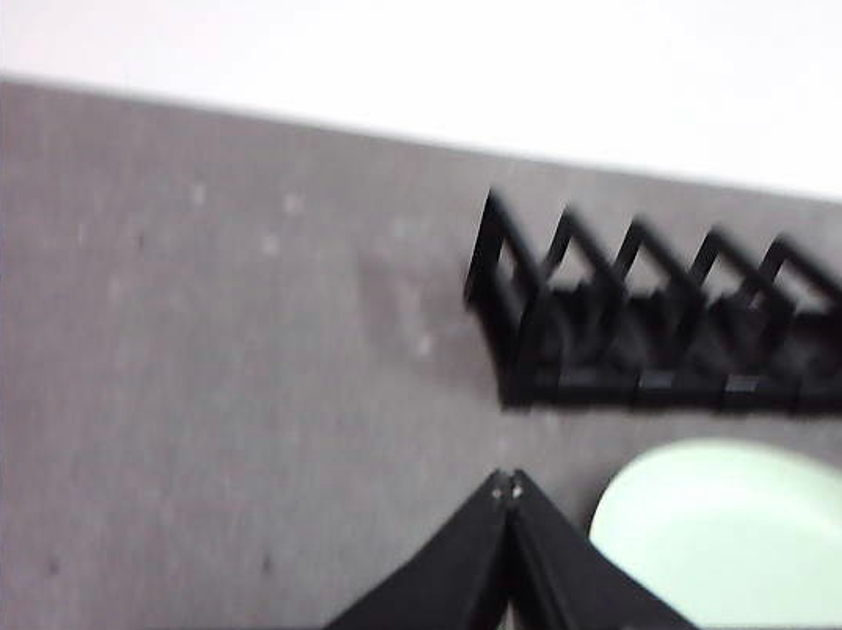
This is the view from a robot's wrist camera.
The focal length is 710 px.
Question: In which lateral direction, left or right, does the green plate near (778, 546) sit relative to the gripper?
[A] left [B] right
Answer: [B] right

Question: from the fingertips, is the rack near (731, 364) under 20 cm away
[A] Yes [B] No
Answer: [B] No

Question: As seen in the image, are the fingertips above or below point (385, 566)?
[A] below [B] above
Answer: [B] above

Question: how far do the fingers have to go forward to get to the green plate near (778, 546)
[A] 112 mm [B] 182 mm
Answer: [B] 182 mm

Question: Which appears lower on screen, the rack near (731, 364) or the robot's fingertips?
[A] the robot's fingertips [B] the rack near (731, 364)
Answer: [A] the robot's fingertips

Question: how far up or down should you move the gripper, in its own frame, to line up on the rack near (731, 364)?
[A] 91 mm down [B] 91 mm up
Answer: [A] 91 mm down

